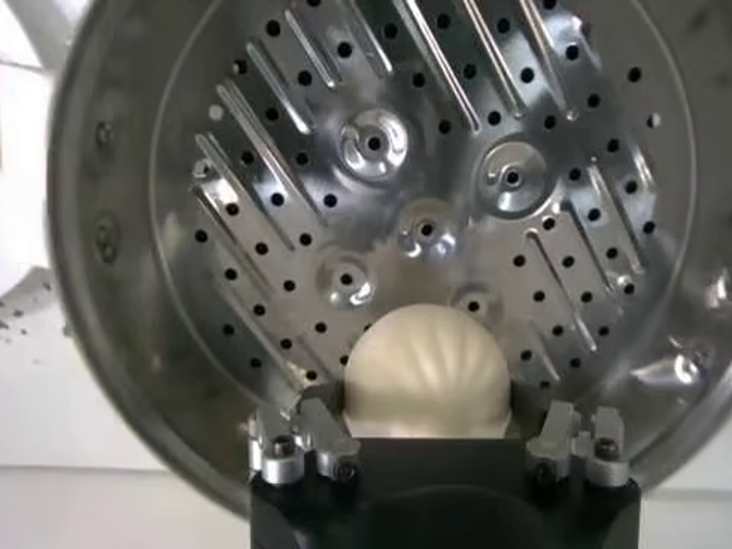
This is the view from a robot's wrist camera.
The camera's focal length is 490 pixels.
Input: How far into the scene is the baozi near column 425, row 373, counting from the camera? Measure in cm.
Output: It's roughly 22.6 cm from the lens.
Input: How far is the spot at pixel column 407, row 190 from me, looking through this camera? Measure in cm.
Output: 24.8 cm or so.
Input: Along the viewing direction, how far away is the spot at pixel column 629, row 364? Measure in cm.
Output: 26.3 cm, roughly.
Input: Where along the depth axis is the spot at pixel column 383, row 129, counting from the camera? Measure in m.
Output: The spot at pixel column 383, row 129 sits about 0.238 m away.
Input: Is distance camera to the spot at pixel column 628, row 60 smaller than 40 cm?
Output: Yes
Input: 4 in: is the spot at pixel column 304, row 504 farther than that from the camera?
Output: Yes
